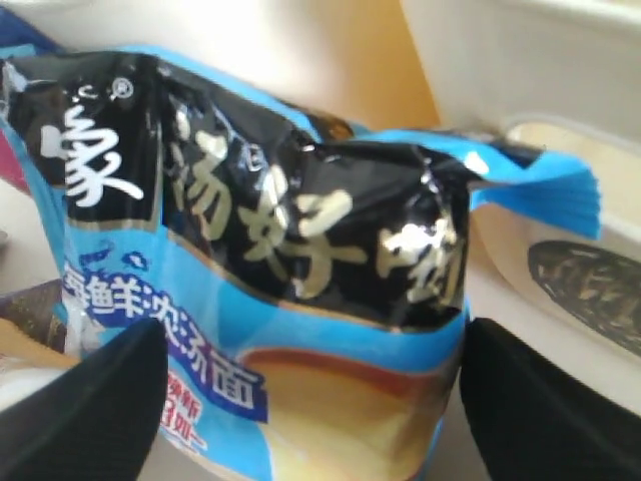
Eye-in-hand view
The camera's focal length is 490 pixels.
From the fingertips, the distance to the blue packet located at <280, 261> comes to 0.03 m.
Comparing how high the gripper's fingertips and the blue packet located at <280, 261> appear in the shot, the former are lower.
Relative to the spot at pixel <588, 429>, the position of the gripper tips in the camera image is higher.
